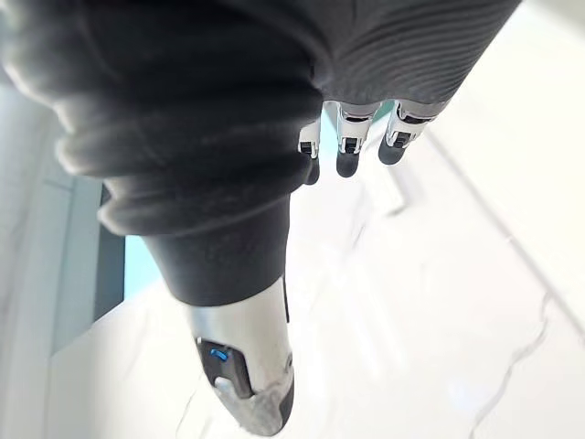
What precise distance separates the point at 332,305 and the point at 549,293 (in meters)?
0.439

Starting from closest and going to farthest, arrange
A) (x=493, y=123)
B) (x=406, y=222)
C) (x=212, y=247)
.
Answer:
(x=212, y=247) → (x=493, y=123) → (x=406, y=222)

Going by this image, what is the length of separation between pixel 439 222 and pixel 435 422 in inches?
16.63

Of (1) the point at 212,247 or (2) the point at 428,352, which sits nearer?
(1) the point at 212,247

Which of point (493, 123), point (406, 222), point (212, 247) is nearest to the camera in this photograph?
point (212, 247)

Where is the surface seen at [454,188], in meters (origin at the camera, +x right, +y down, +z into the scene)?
(0.387, -0.096, 0.631)

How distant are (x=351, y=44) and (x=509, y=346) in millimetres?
673

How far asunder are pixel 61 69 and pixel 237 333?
0.061 meters

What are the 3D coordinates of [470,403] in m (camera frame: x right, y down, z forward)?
(0.364, 0.340, 0.539)

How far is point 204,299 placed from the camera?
0.062 m

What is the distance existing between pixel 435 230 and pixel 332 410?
50.3cm

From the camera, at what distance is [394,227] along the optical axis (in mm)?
690

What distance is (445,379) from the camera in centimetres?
57.0

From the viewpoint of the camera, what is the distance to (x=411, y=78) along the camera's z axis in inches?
3.21

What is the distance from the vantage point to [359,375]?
2.175 ft

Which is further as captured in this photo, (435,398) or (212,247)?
(435,398)

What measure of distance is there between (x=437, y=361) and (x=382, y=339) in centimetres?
11.6

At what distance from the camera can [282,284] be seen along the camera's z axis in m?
0.078

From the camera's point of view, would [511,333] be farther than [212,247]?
Yes

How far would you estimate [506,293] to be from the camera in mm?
542

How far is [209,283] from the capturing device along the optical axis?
61 millimetres

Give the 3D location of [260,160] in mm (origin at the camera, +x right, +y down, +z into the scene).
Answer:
(-5, -15, 58)

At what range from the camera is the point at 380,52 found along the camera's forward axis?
69 millimetres
